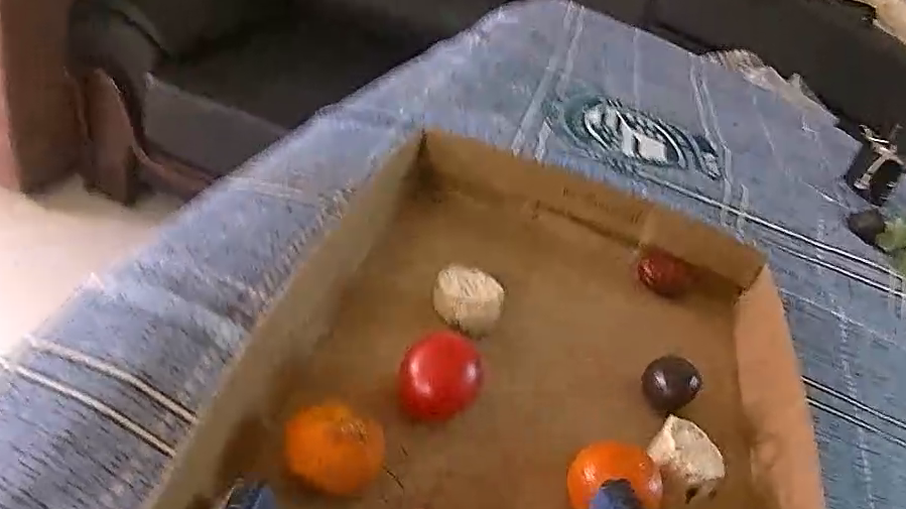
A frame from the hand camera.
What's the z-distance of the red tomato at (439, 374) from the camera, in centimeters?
The red tomato at (439, 374) sits about 21.0 centimeters away.
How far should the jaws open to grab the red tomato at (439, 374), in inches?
Maybe 1.2 inches.
